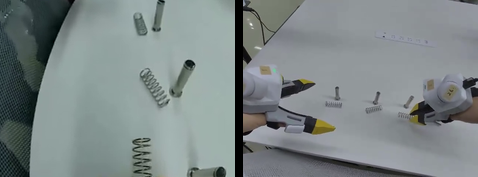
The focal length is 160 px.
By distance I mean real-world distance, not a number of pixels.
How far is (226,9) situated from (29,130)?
53.8 centimetres

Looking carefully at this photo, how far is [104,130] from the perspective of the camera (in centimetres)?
17.1

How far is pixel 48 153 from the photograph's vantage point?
0.526 feet

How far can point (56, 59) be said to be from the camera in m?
0.235

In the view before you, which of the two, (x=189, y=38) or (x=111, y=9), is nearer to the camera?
(x=189, y=38)

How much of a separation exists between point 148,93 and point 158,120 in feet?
0.122

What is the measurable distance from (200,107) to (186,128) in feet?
0.123

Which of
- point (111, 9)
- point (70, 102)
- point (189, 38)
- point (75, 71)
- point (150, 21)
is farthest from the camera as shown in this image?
point (111, 9)

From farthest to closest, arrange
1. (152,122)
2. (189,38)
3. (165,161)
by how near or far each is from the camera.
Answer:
(189,38)
(152,122)
(165,161)

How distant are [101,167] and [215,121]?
15.0cm

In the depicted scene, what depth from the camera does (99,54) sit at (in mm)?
230

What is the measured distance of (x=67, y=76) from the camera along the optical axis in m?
0.214

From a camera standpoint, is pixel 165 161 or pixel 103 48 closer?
pixel 165 161

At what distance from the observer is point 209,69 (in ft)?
0.683

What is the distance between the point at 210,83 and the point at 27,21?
0.321 metres

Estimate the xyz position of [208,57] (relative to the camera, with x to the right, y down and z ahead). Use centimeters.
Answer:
(14.7, -5.7, 22.1)

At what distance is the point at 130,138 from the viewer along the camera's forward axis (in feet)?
0.538

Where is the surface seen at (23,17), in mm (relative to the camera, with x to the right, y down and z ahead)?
(-170, -132, 222)

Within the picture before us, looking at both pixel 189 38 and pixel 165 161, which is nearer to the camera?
pixel 165 161

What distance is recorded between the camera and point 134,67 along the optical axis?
21.4cm

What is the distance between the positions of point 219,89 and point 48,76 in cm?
25.3

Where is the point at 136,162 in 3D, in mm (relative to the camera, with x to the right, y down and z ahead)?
(19, 78, 150)

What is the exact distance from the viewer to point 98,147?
0.161 meters
